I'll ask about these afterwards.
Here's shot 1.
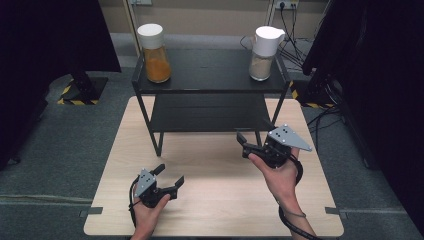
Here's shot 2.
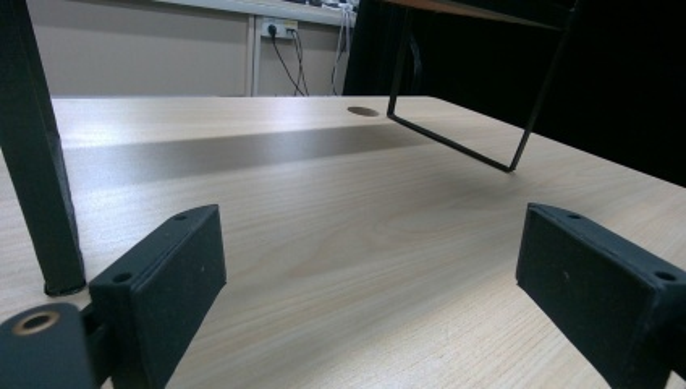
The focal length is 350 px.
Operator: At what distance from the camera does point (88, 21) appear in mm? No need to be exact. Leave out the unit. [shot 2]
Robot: 1117
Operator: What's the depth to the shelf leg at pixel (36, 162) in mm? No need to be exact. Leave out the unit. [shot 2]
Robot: 135
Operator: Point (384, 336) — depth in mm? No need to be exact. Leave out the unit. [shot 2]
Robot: 165
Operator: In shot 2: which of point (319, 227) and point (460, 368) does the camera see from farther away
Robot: point (319, 227)
